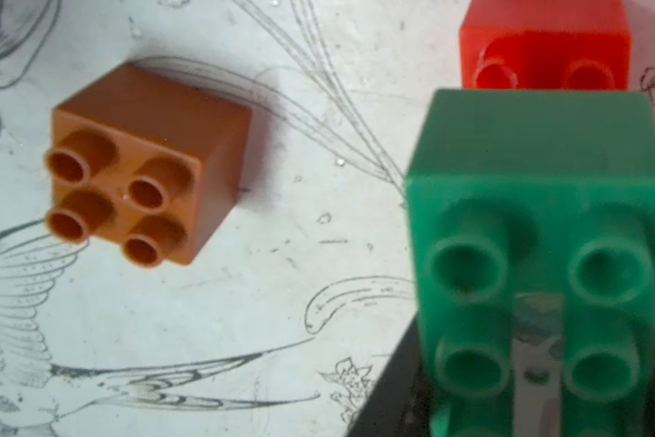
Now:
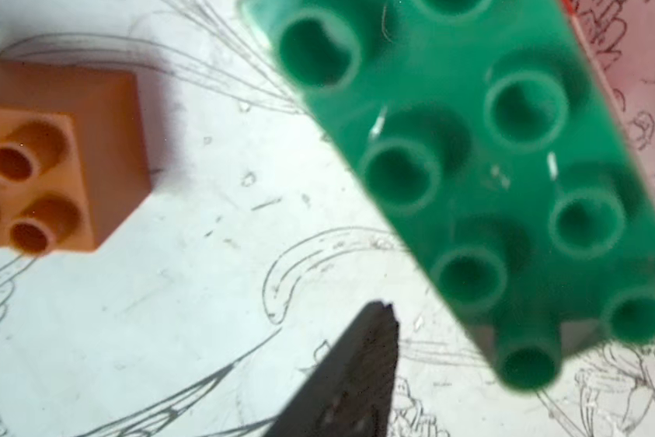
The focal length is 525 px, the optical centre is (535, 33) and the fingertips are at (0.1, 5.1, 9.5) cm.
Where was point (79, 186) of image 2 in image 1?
[190, 214]
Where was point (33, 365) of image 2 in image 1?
[87, 306]
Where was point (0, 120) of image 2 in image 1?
[140, 148]
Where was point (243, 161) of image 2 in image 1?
[324, 203]
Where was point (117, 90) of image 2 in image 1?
[237, 133]
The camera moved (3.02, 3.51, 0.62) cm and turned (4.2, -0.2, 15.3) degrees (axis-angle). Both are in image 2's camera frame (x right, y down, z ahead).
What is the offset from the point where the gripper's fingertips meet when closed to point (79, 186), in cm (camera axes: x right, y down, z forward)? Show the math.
In image 1: (190, 214)
Lens distortion: small
Without the rotation = (190, 214) rotated by (-4.2, 0.2, -15.3) degrees = (248, 346)
Disparity in x = 248 - 79 = 169 px
Pixels from centre = 248 - 535 = -287 px
Depth = (focal length · move right - pixels from centre · move ahead) / disparity = (525 · 3.02 - (-287) · 0.62) / 169 = (1585.5 - (-177.94)) / 169 = 1763.44 / 169 = 10.4 cm
Right of the camera ≈ -9.0 cm
Down from the camera ≈ 2.9 cm
From the fingertips = (right, down, depth) - fingertips = (-9.0, 2.9, 10.4) - (0.1, 5.1, 9.5) = (-9.1, -2.2, 0.9) cm
Between the fingers? no
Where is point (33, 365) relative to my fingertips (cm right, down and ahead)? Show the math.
In image 1: (87, 306)
Lens distortion: small
Without the rotation = (87, 306) rotated by (-4.2, 0.2, -15.3) degrees = (165, 472)
Disparity in x = 165 - 33 = 132 px
Pixels from centre = 165 - 535 = -370 px
Depth = (focal length · move right - pixels from centre · move ahead) / disparity = (525 · 3.02 - (-370) · 0.62) / 132 = (1585.5 - (-229.4)) / 132 = 1814.9 / 132 = 13.7 cm
Right of the camera ≈ -13.1 cm
Down from the camera ≈ 8.1 cm
From the fingertips = (right, down, depth) - fingertips = (-13.1, 8.1, 13.7) - (0.1, 5.1, 9.5) = (-13.2, 3.0, 4.2) cm
Between the fingers? no
